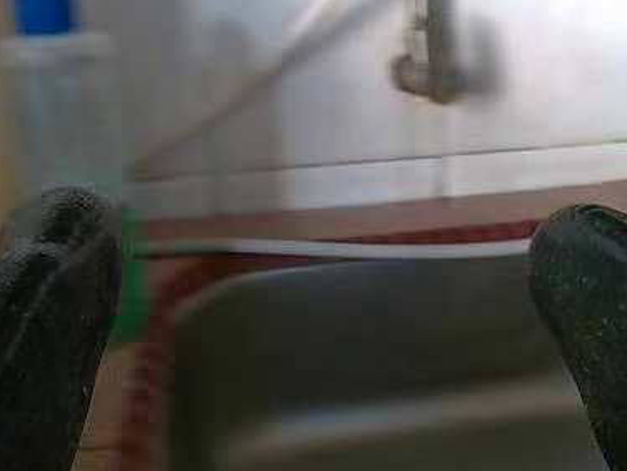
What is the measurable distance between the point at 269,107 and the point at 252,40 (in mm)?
54

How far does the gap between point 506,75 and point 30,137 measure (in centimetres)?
38.3

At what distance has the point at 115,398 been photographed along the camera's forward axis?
0.344m

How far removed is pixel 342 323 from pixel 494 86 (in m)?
0.232

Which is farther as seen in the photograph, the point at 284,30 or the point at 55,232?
the point at 284,30

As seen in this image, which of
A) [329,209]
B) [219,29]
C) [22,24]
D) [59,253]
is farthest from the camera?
[329,209]

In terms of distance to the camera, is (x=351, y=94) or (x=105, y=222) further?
(x=351, y=94)

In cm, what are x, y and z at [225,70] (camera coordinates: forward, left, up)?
(50.8, 6.8, 12.8)

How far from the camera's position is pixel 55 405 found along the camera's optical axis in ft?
0.250

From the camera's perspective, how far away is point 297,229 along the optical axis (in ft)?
1.737

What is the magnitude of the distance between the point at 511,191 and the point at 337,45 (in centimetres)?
20.2

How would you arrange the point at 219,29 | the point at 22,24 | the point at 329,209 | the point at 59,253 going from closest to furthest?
1. the point at 59,253
2. the point at 22,24
3. the point at 219,29
4. the point at 329,209

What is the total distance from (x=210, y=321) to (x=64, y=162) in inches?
6.68

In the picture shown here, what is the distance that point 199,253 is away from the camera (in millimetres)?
490

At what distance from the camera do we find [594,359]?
0.089 meters

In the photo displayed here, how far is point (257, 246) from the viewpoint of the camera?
0.486 metres

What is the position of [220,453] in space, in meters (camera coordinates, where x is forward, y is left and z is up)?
(0.477, 0.065, -0.152)

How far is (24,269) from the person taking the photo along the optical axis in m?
0.072

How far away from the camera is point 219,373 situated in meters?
0.471

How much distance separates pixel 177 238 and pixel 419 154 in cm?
21.2

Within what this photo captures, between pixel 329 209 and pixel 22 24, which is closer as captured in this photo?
pixel 22 24

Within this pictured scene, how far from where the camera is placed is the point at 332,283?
0.490 m

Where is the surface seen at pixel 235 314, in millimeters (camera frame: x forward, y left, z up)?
(473, 55, -55)
